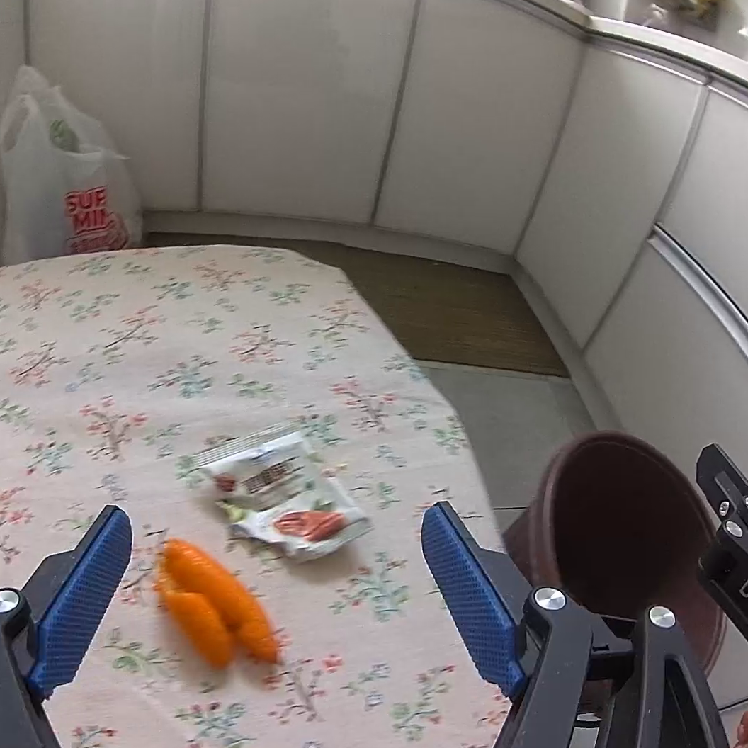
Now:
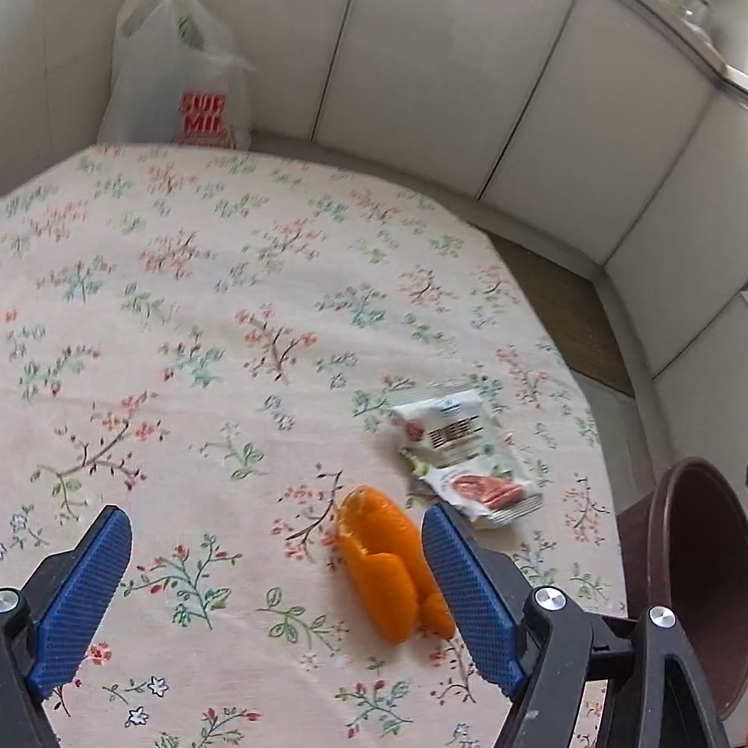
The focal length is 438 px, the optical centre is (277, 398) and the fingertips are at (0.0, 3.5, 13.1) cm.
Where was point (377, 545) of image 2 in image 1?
[185, 586]
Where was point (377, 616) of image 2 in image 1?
[196, 646]
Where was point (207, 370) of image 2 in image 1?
[59, 461]
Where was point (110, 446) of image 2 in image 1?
out of view
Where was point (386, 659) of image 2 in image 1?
[218, 684]
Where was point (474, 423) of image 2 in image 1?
[292, 464]
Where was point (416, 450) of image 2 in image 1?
[232, 499]
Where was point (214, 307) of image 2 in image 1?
[65, 406]
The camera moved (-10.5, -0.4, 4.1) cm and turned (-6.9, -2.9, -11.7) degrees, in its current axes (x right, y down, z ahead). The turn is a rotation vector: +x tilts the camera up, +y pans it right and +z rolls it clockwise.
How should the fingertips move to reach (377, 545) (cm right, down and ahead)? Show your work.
Same point in image 1: (185, 586)
Lens distortion: too large to triangulate
Estimated depth ≈ 19.9 cm
Right of the camera ≈ 4.8 cm
Down from the camera ≈ 7.1 cm
Offset = (right, down, depth) - fingertips = (4.8, 7.1, 19.9) - (0.0, 3.5, 13.1) = (4.8, 3.6, 6.8) cm
Between the fingers? no
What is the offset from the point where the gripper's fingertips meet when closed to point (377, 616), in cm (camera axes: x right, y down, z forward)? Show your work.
Same point in image 1: (196, 646)
Lens distortion: too large to triangulate
Estimated depth ≈ 18.7 cm
Right of the camera ≈ 4.8 cm
Down from the camera ≈ 10.4 cm
Offset = (right, down, depth) - fingertips = (4.8, 10.4, 18.7) - (0.0, 3.5, 13.1) = (4.8, 6.9, 5.6) cm
Between the fingers? no
